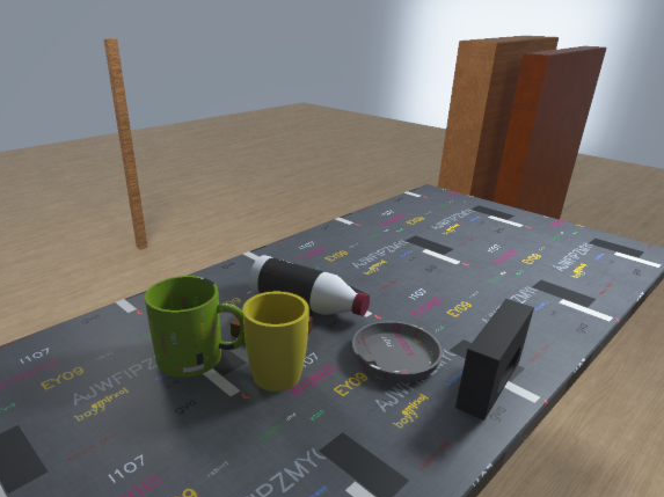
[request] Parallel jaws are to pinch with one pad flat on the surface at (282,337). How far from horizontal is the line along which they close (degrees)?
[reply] 1
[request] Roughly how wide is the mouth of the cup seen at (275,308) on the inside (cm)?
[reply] 6.4
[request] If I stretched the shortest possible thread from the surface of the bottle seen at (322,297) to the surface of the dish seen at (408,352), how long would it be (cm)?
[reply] 2.0
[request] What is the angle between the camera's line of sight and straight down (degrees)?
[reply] 65
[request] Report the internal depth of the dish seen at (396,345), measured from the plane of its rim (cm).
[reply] 1.4
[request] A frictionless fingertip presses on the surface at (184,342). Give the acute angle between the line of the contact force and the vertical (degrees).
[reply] 89
